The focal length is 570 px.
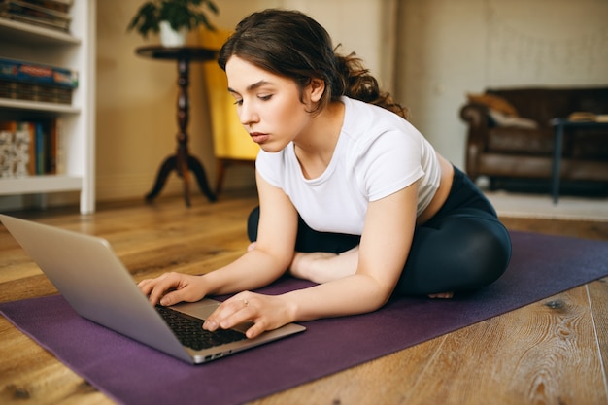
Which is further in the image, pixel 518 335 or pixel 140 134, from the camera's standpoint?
pixel 140 134

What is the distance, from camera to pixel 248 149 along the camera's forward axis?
347 cm

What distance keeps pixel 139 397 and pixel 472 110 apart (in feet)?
13.3

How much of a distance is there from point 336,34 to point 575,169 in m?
2.06

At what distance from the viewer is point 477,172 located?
4.33 m

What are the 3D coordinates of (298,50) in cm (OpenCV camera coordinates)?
(-1, -27, 101)

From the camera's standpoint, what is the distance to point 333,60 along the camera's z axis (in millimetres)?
1126

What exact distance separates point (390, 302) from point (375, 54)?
12.0 ft

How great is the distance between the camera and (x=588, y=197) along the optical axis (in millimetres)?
4000

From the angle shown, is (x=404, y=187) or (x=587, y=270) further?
(x=587, y=270)

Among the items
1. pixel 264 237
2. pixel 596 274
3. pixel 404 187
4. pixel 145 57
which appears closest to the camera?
pixel 404 187

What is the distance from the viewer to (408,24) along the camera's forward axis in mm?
5785

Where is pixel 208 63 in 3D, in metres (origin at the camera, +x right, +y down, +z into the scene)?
(-0.59, -0.86, 3.57)

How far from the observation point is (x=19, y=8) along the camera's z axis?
2.34 metres

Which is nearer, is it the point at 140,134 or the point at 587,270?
the point at 587,270

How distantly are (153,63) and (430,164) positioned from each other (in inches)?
106

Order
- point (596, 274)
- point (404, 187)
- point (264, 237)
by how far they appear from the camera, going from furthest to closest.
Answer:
point (596, 274)
point (264, 237)
point (404, 187)

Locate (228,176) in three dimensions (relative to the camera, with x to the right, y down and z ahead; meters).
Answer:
(-0.56, -0.20, 4.27)

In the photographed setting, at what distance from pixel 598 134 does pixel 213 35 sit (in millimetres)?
2734

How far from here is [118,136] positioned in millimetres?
3309

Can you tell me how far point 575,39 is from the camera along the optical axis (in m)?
5.20

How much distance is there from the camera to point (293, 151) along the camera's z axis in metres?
1.22

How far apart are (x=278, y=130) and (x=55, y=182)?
6.05 feet
